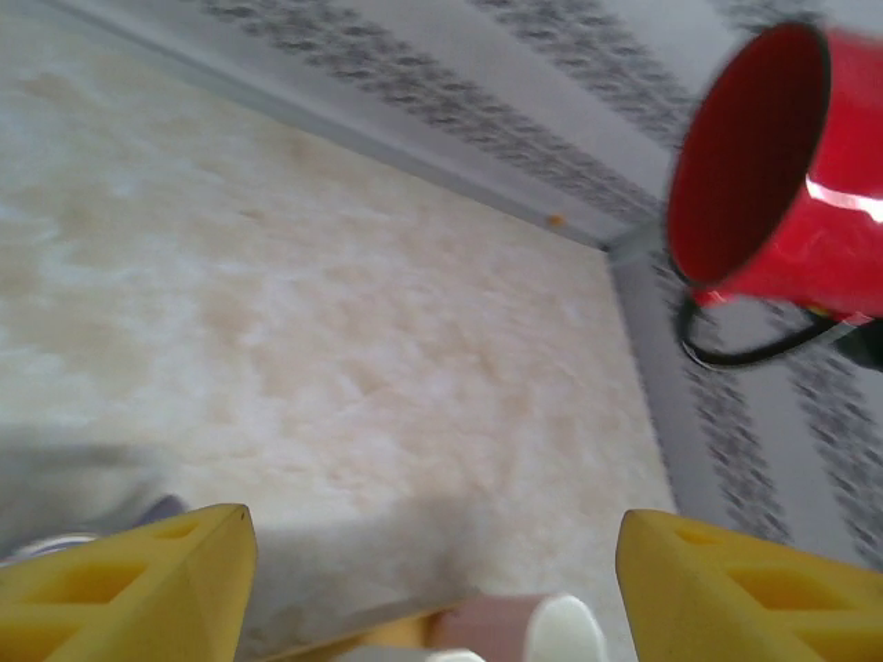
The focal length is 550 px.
**Question:** Assuming x increases rightward, does the red mug at (777, 196) have a larger x-coordinate than the image's centre pixel?
**Answer:** yes

**Question:** If a marble started at the red mug at (777, 196) and rolled straight toward the right edge of the photo, would it cross the photo's centre line?
**Answer:** no

**Question:** Of the gripper's left or right sides in the wrist camera view, which one has the handle at (825, 330)?
**Answer:** right

**Question:** In a coordinate system for this image where y increases upward, would the red mug at (777, 196) get a higher y value than the handle at (825, 330)?
**Answer:** yes

